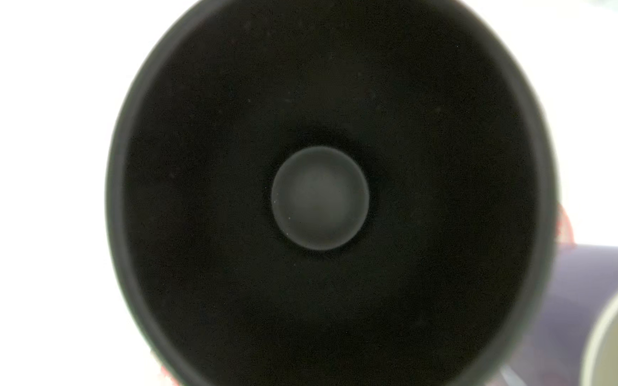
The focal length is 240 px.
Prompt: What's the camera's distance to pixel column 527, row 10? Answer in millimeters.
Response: 173mm.

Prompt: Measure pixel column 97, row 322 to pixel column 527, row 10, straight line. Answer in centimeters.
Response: 38.2cm.

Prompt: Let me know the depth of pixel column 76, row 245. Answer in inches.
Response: 7.2in.

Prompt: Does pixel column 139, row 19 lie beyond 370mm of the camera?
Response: No.

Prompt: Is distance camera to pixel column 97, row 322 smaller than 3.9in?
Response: No.

